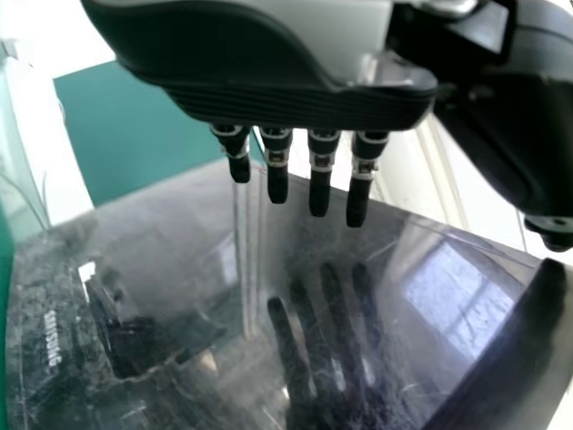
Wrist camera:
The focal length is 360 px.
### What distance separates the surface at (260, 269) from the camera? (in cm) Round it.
Looks like 19 cm.

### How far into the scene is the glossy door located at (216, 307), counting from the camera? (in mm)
Estimated at 168 mm.

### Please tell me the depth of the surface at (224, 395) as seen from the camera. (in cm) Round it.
Roughly 12 cm from the viewpoint.

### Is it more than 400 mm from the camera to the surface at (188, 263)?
No.

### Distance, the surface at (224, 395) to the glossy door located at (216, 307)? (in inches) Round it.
That's roughly 2 in.

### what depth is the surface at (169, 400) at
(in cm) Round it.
I'd estimate 12 cm.

